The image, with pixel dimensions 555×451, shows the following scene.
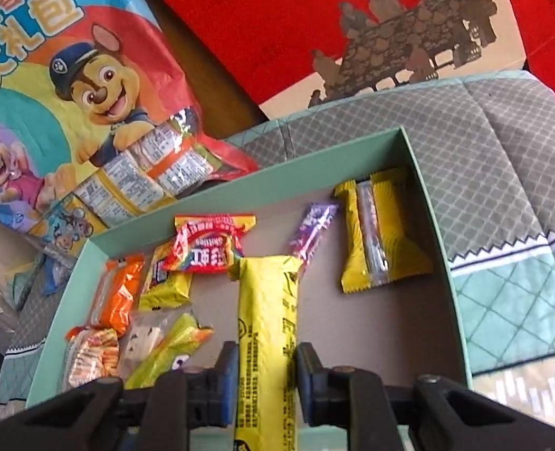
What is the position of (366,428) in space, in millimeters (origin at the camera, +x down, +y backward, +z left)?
(37, -65, -17)

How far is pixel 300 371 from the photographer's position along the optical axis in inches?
4.54

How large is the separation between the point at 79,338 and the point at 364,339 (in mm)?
264

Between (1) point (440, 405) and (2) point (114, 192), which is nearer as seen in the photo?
(1) point (440, 405)

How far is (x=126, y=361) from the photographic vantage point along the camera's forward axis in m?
0.324

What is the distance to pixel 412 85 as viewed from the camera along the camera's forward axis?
433 millimetres

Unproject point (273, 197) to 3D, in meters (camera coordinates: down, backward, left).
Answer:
(-0.027, -0.380, 0.004)

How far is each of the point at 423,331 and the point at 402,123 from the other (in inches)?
9.52

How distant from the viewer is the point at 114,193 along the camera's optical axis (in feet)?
1.479

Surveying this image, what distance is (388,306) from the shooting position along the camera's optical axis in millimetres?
272

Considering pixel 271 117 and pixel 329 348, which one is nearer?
pixel 329 348

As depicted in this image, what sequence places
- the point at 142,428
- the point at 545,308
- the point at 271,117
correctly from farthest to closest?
1. the point at 271,117
2. the point at 545,308
3. the point at 142,428

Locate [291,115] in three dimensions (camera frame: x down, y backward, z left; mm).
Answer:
(-136, -472, -18)

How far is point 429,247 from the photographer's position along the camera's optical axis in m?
0.276

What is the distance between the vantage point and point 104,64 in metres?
0.405

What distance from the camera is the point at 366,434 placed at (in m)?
0.063

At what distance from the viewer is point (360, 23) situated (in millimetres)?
396

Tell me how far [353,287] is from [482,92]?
0.284 metres

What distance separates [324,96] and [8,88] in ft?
1.303

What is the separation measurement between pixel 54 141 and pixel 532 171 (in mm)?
523

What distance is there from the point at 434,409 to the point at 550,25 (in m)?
0.563

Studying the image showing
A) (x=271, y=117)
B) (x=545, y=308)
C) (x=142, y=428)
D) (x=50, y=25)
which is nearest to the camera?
(x=142, y=428)

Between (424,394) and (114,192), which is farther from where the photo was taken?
(114,192)
